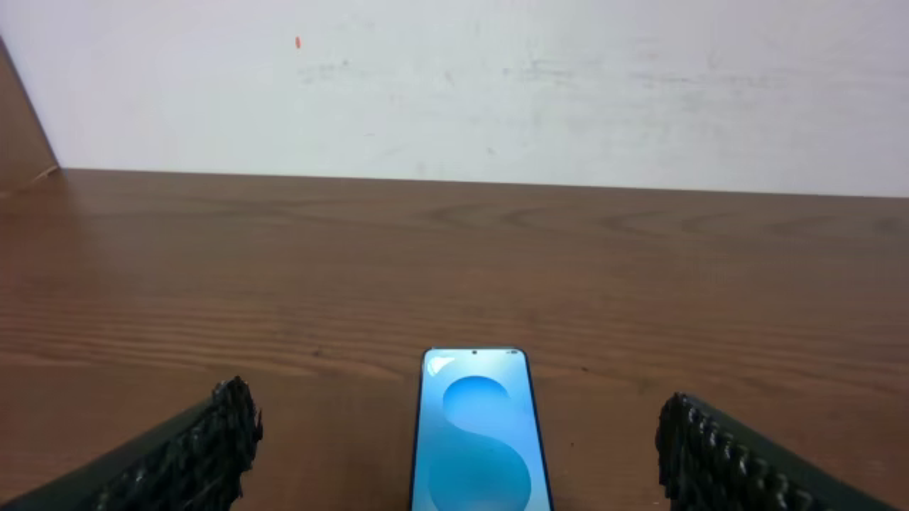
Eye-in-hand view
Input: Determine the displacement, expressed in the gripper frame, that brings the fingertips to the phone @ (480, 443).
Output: right 0.01 m, down 0.15 m, forward 0.13 m
